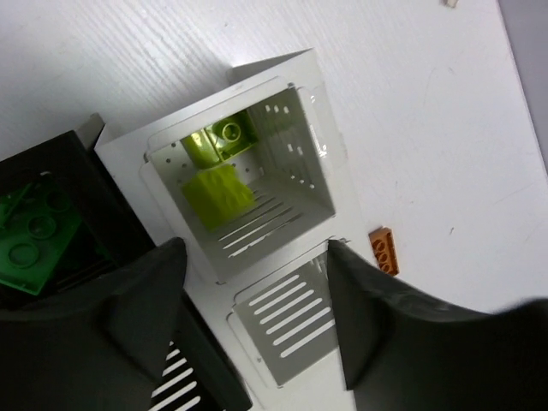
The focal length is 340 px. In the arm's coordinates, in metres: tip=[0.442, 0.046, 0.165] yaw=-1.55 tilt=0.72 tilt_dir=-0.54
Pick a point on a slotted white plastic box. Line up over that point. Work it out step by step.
Slotted white plastic box: pixel (295, 173)
Spot straight below the gripper: (203, 197)
Gap right in the picture ≈ 0.051 m
Gap up in the picture ≈ 0.019 m
Picture right, in the arm's axes = (cos(yaw), sin(yaw)) = (cos(-1.55), sin(-1.55)) = (0.021, -1.000)
Picture up, in the arm's axes = (-sin(yaw), cos(yaw)) = (1.000, 0.021)
Move = gap right × picture right + gap up × picture up = 0.051 × (0.021, -1.000) + 0.019 × (1.000, 0.021) = (0.020, -0.051) m
Goal = tip + move = (0.442, 0.046) + (0.020, -0.051) = (0.462, -0.005) m
Distance to move = √(0.020² + (-0.051)²) = 0.055 m
Lined up already (within 0.02 m)? 0.055 ≥ 0.02, so no
